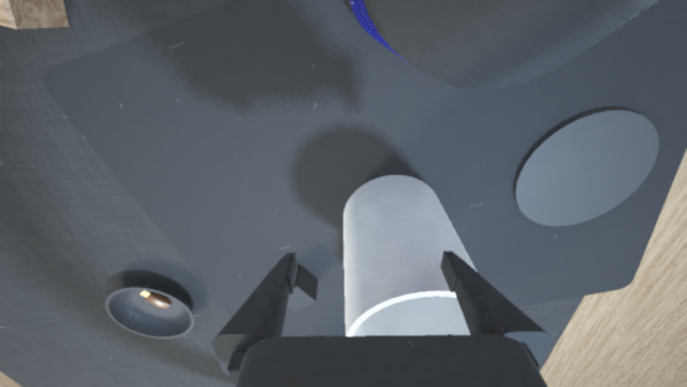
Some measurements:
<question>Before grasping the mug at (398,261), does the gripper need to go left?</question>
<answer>No.</answer>
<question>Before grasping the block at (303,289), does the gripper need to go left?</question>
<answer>Yes.</answer>
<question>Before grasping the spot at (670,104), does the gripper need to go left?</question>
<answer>No.</answer>
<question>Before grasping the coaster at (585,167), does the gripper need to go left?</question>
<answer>No.</answer>
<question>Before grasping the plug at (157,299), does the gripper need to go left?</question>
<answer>Yes.</answer>
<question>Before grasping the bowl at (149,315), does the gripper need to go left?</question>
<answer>Yes.</answer>
